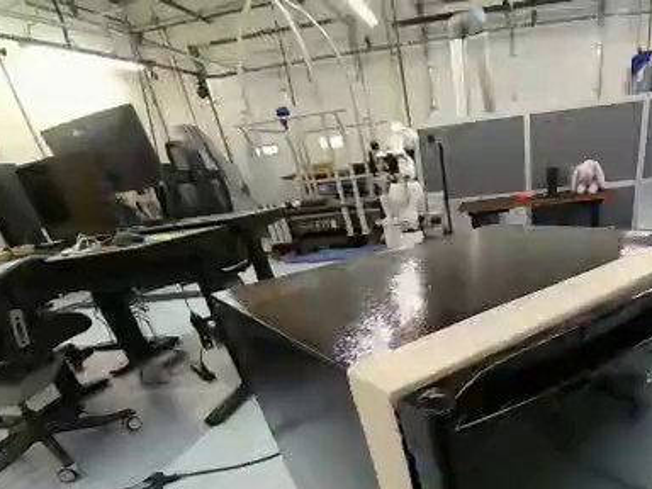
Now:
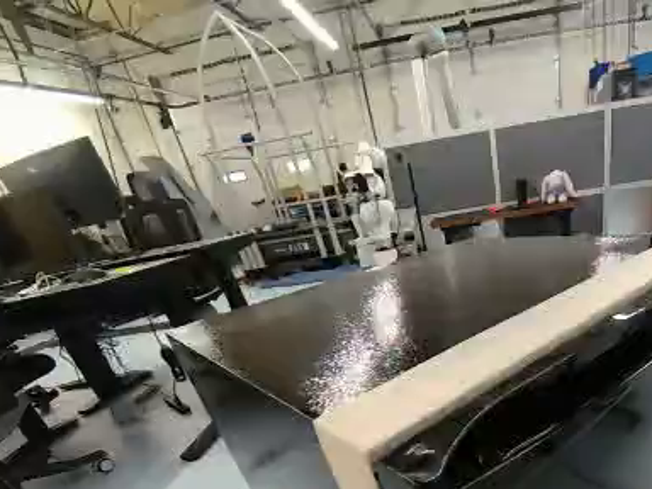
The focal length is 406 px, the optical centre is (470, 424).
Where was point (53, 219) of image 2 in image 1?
[94, 183]
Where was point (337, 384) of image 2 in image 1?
[366, 343]
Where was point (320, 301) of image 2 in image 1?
[349, 274]
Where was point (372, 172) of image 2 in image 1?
[403, 152]
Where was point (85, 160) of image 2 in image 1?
[128, 126]
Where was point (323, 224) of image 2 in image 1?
[351, 203]
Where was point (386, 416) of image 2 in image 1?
[407, 368]
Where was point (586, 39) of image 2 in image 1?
[631, 26]
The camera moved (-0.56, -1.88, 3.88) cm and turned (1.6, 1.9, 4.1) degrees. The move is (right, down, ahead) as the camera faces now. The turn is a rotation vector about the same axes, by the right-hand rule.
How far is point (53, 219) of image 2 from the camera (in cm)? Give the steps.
In image 1: (94, 183)
Lens distortion: too large to triangulate
Depth by eye ≈ 140.3 cm
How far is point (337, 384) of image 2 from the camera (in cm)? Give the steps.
In image 1: (366, 343)
Lens distortion: small
With the camera's turn undone = (366, 343) rotated by (-1.6, -1.9, -4.1) degrees = (347, 362)
Shift in y = 362 - 384 = -22 px
Pixels from centre = 362 - 424 = -62 px
Depth = (focal length * move down - pixels from centre * move ahead) / shift = (406 * (-1.88) - (-62) * 3.88) / (-22) = (-763.28 - (-240.56)) / (-22) = -522.72 / (-22) = 23.8 cm
